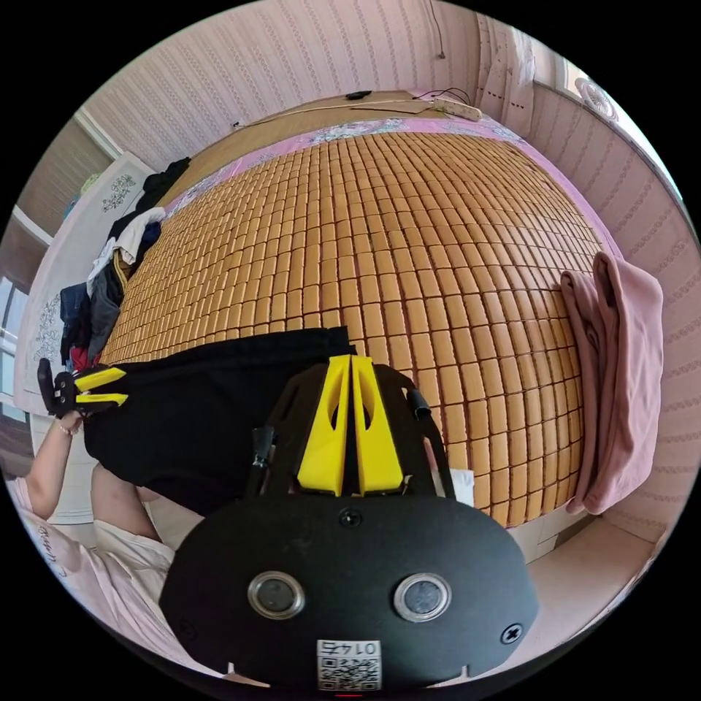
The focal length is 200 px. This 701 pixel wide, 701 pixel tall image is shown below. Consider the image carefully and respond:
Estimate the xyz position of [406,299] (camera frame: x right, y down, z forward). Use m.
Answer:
(0.075, -0.082, 0.272)

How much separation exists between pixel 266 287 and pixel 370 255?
181mm

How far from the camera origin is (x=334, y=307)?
11.24 inches

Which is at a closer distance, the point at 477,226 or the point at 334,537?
the point at 334,537

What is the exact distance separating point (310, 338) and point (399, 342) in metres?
0.118

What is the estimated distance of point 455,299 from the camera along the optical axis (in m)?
0.258

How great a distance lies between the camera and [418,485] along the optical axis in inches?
2.19

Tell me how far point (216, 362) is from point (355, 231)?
12.57 inches

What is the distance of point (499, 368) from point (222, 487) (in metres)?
0.439

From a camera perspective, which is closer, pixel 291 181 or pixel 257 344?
pixel 257 344

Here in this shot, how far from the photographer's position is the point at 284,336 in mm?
272

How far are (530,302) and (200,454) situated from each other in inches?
22.62

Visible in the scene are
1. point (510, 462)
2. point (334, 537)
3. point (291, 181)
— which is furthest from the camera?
point (291, 181)

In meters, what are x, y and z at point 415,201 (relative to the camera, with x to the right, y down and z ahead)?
(0.122, -0.299, 0.314)

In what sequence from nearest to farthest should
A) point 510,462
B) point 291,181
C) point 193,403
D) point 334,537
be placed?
point 334,537 < point 510,462 < point 193,403 < point 291,181

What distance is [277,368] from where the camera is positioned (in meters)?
0.267

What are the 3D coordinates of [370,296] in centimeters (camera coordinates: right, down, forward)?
(2.6, -8.8, 28.1)

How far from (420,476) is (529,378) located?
269mm

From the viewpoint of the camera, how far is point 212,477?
9.62 inches

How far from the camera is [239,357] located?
276mm

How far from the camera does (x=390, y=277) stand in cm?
28.3

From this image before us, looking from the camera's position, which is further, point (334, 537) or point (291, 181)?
point (291, 181)

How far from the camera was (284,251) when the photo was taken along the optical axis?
33.5 centimetres
